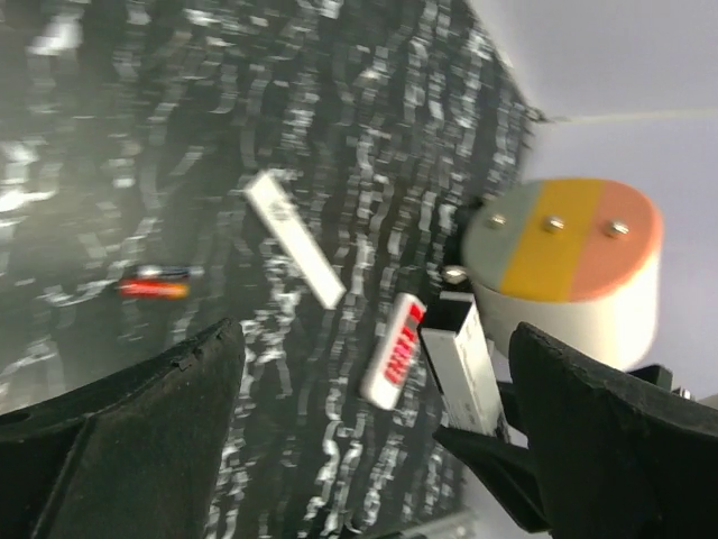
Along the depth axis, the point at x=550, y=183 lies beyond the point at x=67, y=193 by 15.5 inches.
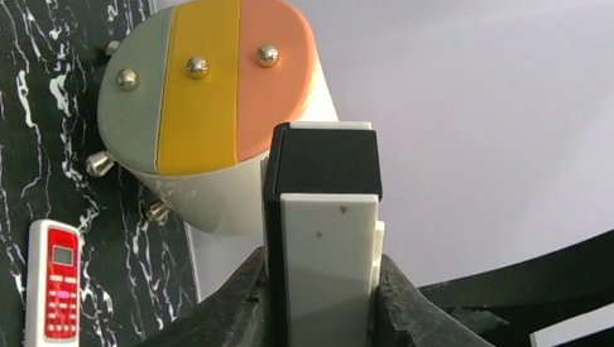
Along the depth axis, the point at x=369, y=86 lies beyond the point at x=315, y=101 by 9.9 inches.
